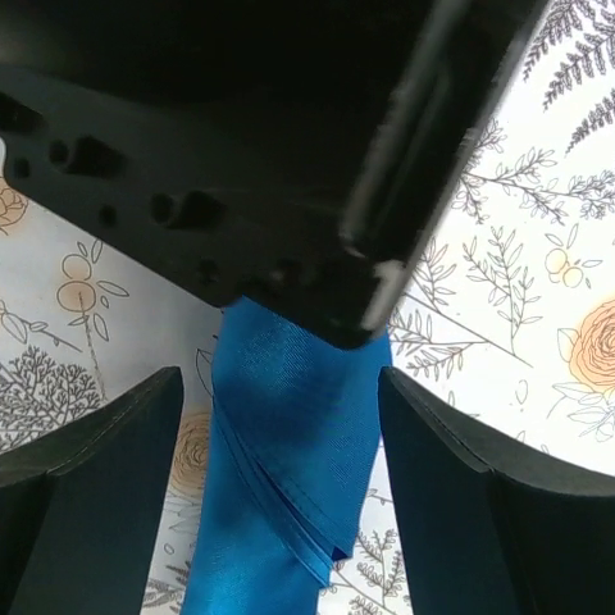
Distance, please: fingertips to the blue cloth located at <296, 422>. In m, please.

Approximately 0.021 metres.

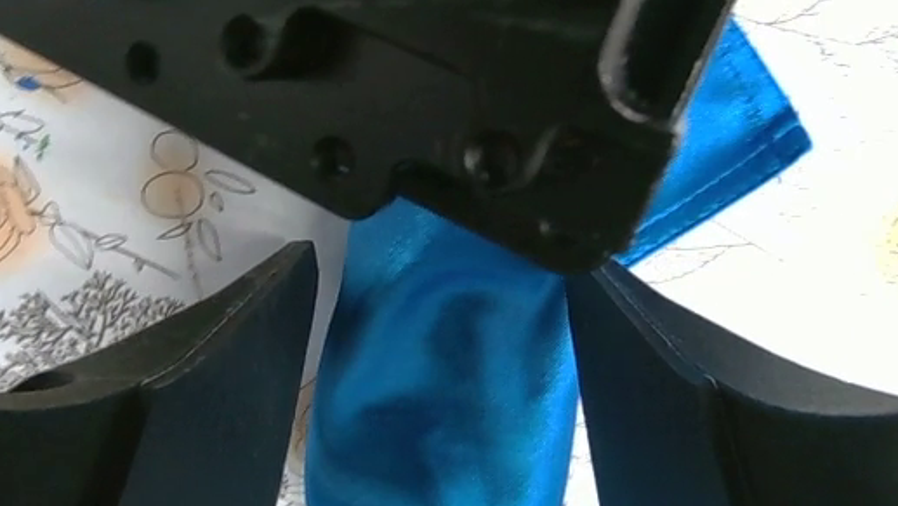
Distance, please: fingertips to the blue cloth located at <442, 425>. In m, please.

Approximately 0.036 metres.

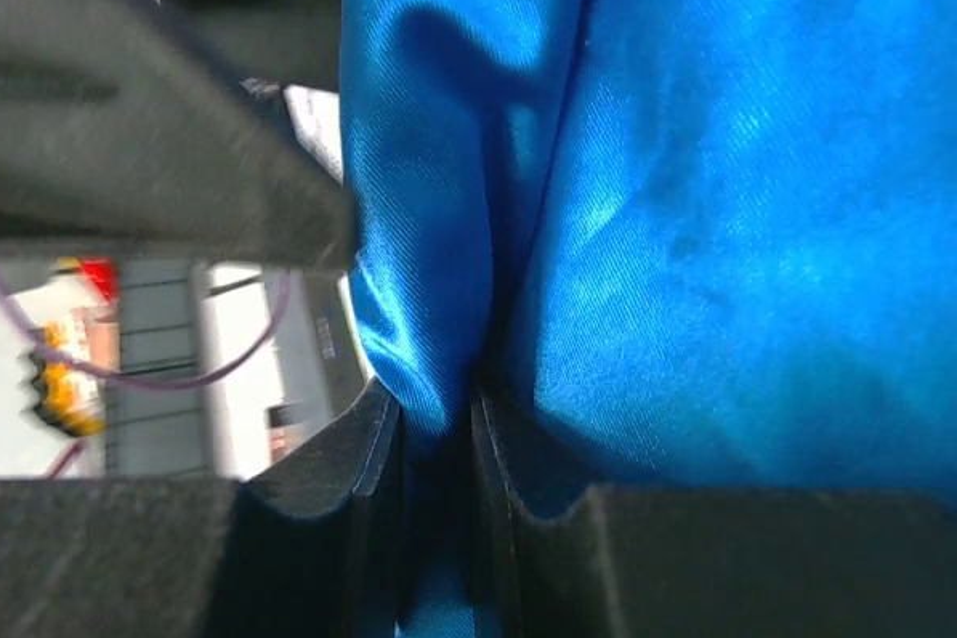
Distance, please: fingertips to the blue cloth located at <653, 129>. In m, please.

Approximately 0.076 metres.

